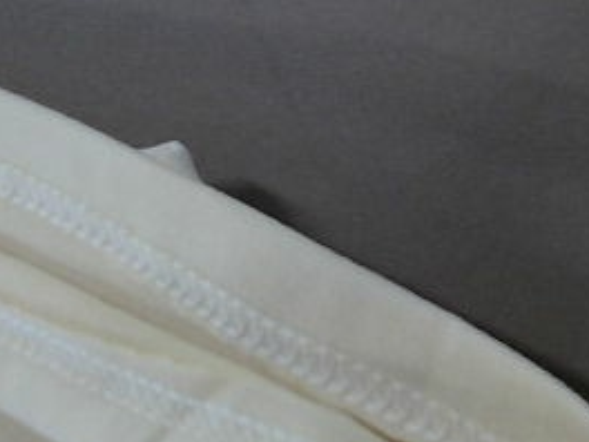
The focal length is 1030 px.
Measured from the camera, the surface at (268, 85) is 20.6 centimeters away.
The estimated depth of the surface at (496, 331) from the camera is 19.1 centimeters.
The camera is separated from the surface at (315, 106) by 20.2 centimeters.
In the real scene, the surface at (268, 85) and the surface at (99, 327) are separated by 5.7 centimeters, point to point.
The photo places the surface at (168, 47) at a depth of 21.4 centimeters.
